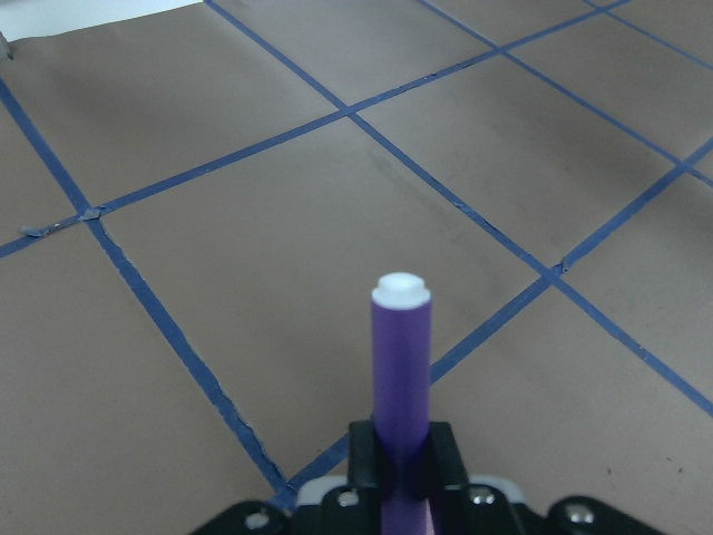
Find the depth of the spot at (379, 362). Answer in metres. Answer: About 0.137 metres.
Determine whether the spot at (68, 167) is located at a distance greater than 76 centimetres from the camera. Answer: no
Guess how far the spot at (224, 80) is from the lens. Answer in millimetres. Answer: Around 483 millimetres.
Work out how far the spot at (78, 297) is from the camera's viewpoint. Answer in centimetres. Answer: Close to 32.6 centimetres.
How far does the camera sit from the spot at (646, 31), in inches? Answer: Somewhere near 26.7 inches.
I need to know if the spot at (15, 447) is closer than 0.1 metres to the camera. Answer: no
